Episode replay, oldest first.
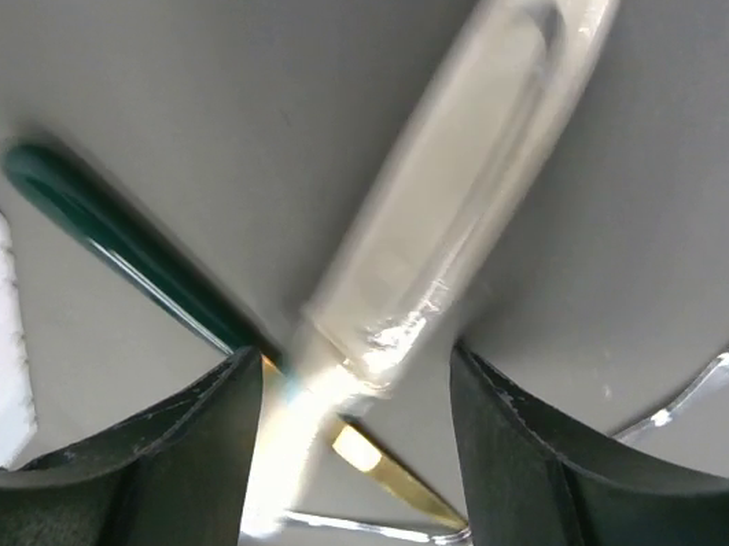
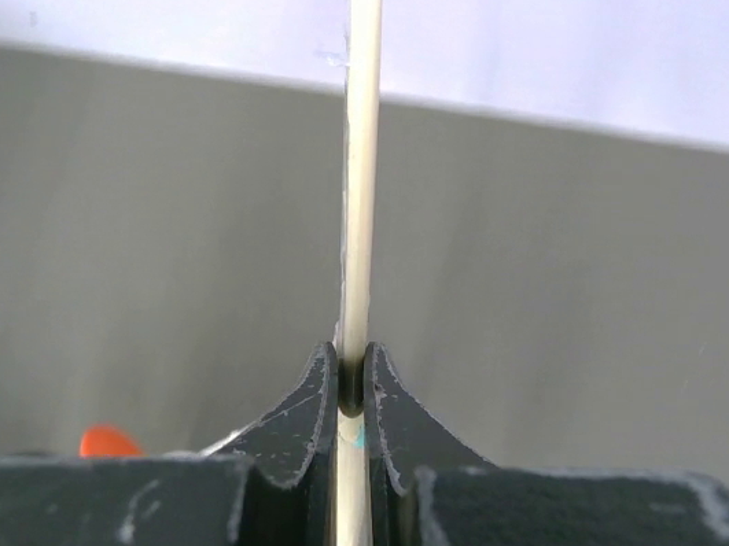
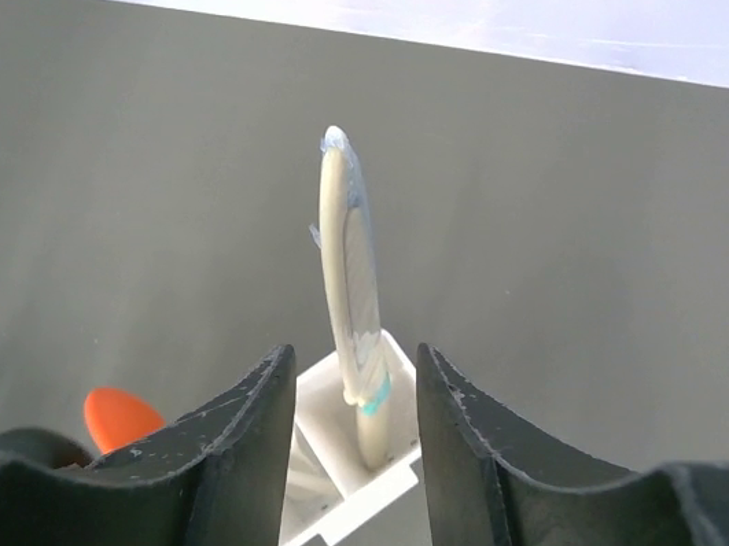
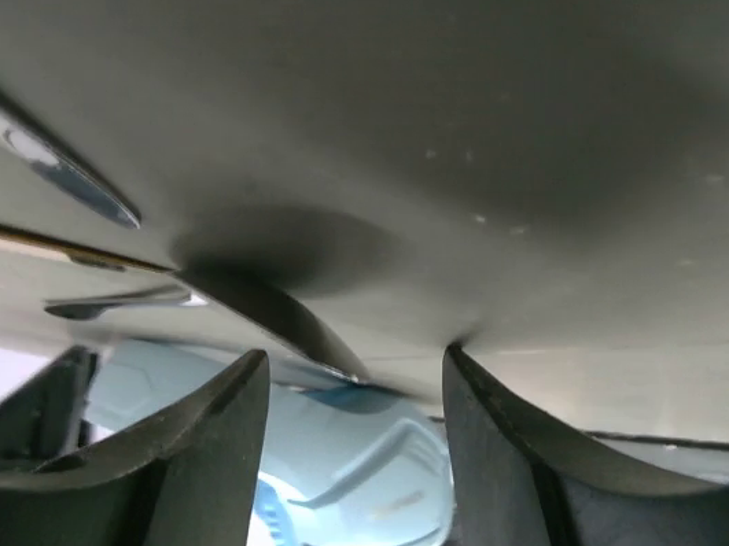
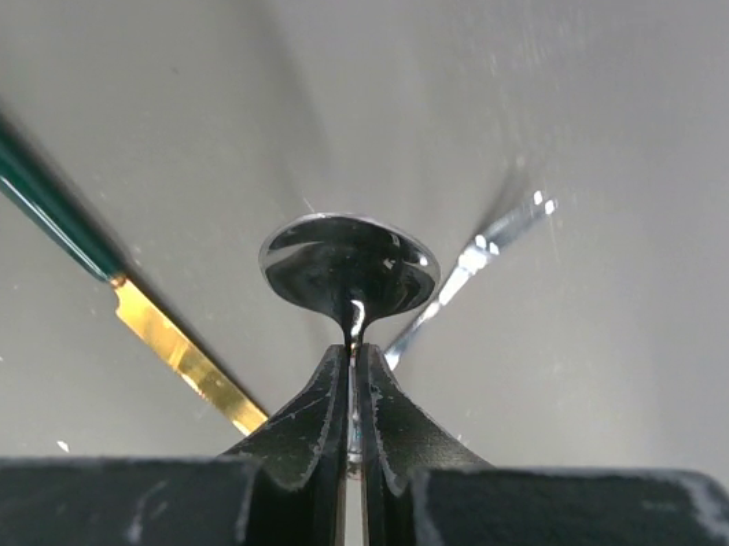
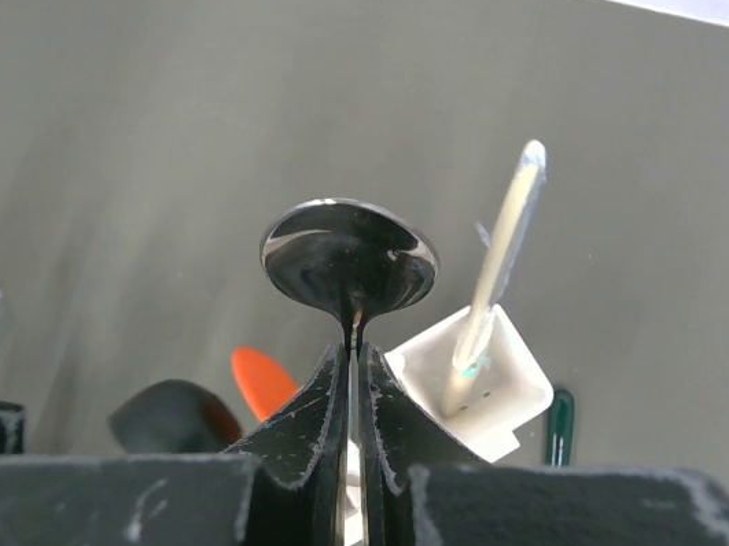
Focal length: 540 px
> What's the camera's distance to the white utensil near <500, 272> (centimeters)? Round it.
16 cm
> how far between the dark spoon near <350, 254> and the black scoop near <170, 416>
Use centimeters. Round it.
9 cm
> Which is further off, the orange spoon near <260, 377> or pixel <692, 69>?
pixel <692, 69>
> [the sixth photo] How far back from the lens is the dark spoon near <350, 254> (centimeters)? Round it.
14 cm
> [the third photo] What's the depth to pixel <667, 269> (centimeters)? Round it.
31 cm
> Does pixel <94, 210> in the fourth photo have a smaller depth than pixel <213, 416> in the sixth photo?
yes
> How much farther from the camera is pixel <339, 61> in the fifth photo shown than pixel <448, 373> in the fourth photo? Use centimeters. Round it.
3 cm
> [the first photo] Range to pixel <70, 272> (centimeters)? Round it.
17 cm
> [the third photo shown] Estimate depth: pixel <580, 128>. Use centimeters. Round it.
34 cm
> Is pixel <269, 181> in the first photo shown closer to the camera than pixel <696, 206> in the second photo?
yes
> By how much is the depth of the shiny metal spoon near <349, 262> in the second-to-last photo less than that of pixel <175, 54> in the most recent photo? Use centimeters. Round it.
25 cm
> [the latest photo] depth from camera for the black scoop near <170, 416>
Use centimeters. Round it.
18 cm
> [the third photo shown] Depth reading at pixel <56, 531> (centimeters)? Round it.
4 cm
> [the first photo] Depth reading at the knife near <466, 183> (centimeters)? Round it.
12 cm
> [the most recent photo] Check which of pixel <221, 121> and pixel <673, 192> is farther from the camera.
pixel <221, 121>
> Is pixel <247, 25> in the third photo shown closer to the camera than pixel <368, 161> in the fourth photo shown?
no
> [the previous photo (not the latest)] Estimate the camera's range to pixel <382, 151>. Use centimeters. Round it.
18 cm
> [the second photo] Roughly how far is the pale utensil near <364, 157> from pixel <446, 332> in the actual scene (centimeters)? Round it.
25 cm
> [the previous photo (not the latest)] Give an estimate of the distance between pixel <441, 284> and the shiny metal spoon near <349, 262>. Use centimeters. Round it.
8 cm
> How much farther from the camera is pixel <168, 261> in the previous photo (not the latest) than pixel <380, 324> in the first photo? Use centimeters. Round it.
5 cm
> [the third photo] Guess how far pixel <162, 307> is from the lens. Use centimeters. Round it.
34 cm
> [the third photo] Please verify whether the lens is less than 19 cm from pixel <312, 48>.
no
